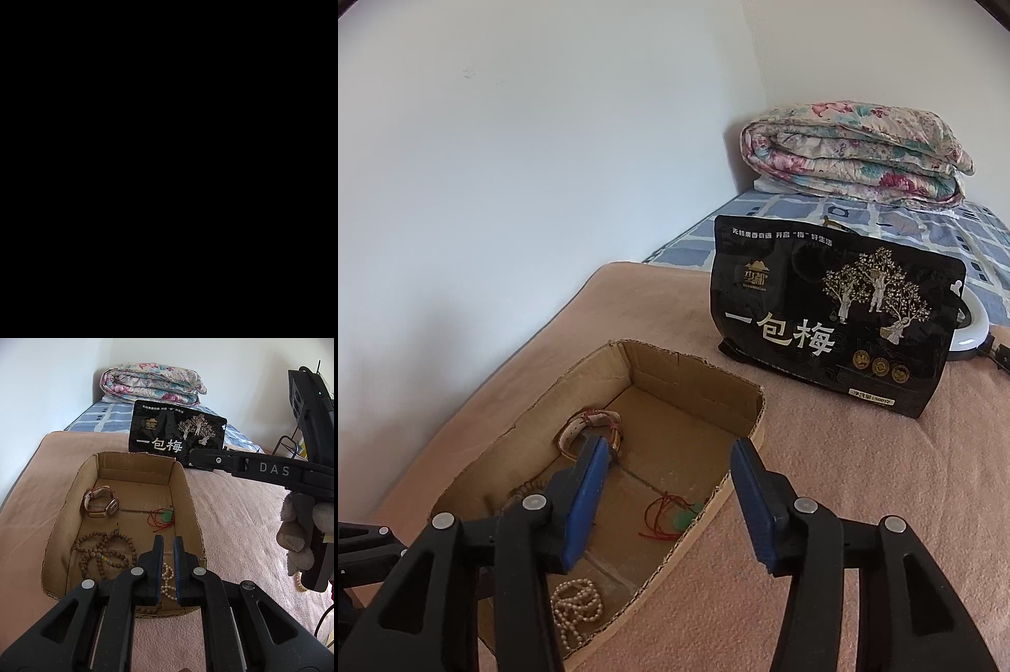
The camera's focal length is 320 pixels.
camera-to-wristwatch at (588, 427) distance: 11.6 inches
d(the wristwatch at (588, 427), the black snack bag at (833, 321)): 9.9 inches
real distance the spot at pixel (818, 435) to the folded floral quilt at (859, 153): 34.9 inches
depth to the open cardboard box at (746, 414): 9.8 inches
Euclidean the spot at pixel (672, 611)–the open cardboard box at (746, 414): 6.5 inches
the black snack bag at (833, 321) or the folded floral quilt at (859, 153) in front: The black snack bag
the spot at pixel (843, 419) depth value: 10.0 inches
